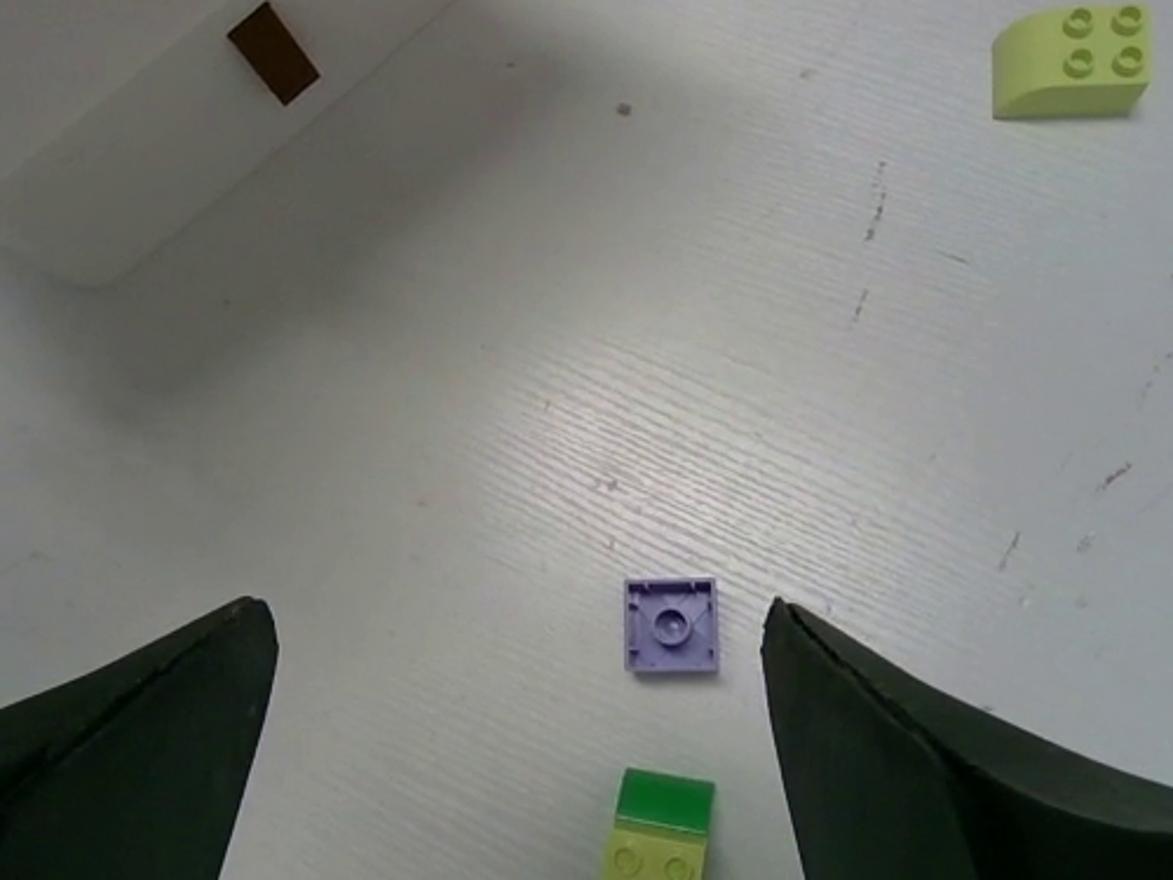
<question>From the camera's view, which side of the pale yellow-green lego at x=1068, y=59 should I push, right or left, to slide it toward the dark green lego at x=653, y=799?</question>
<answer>Right</answer>
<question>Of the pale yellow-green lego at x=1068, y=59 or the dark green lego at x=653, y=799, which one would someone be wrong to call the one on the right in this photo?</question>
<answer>The dark green lego</answer>
